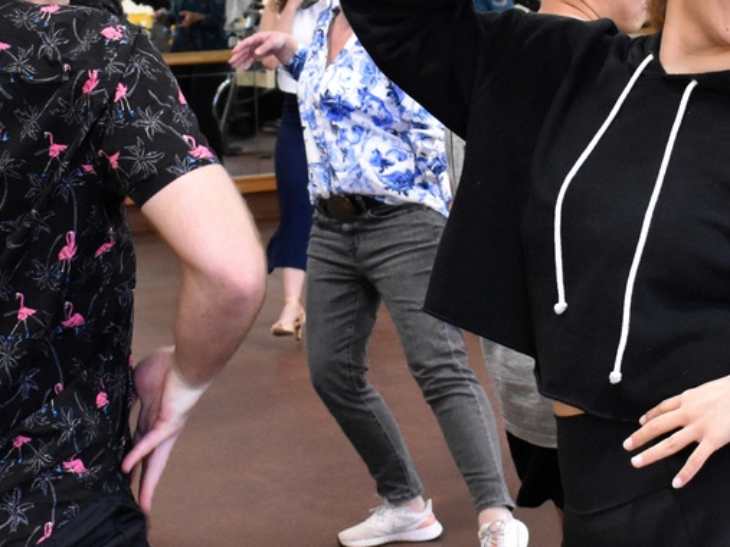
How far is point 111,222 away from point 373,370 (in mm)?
4020

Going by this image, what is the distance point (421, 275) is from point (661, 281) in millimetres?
1997

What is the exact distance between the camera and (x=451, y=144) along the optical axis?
4.70 meters

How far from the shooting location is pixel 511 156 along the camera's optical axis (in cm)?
186

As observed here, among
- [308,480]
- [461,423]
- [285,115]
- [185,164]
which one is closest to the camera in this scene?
[185,164]

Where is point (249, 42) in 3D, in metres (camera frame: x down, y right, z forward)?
(-0.61, -0.30, 4.35)

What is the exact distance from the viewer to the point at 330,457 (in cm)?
477

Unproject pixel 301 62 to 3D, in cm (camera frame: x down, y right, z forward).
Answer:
(-56, -17, 441)

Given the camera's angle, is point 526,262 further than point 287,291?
No

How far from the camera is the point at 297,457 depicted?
478 cm

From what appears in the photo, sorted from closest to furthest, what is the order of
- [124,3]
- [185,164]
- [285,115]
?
[185,164]
[285,115]
[124,3]

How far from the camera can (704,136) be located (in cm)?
169

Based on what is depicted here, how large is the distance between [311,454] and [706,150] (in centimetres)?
322

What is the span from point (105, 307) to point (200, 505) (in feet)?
8.99

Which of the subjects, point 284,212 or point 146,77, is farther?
point 284,212

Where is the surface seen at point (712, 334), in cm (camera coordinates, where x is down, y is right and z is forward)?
(6, 35, 167)

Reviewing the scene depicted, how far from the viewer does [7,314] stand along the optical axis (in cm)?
165

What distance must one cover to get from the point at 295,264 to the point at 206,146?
4.59 meters

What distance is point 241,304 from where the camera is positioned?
1696 millimetres

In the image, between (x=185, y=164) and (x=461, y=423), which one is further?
(x=461, y=423)

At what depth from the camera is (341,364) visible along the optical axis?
377cm

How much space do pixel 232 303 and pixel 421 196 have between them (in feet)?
6.64

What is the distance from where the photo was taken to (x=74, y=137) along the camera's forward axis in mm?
1623
